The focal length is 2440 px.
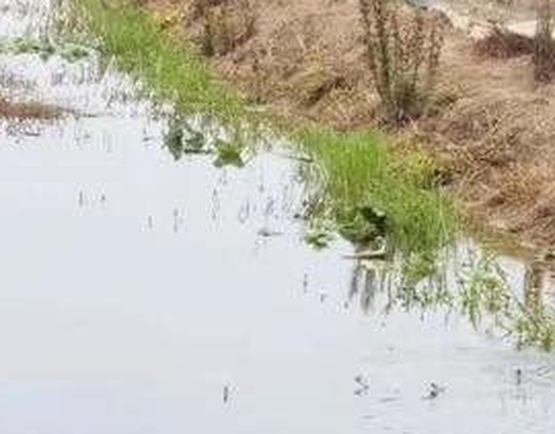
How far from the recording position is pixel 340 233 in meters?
12.7

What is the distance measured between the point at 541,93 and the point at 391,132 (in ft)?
3.81

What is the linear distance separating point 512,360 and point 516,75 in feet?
18.0

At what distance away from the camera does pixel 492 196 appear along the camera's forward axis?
44.1ft

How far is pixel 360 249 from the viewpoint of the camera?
40.3ft

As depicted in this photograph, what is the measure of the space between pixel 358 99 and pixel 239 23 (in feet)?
12.5

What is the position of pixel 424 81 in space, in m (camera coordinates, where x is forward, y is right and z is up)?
(15.39, 0.92, 0.85)

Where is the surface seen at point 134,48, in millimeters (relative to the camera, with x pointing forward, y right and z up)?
(19801, -1146, 1354)

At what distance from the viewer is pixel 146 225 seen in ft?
41.7

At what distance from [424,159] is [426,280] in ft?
8.51

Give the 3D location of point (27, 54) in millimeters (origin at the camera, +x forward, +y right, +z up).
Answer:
(19985, -2019, 1313)

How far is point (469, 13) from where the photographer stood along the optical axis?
1837 cm

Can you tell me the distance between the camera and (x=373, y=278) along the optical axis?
456 inches

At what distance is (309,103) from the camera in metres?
17.0

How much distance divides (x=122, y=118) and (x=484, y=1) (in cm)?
398

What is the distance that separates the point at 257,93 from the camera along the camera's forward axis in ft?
58.1

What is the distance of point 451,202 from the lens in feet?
43.5

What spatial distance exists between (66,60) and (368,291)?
28.9 ft
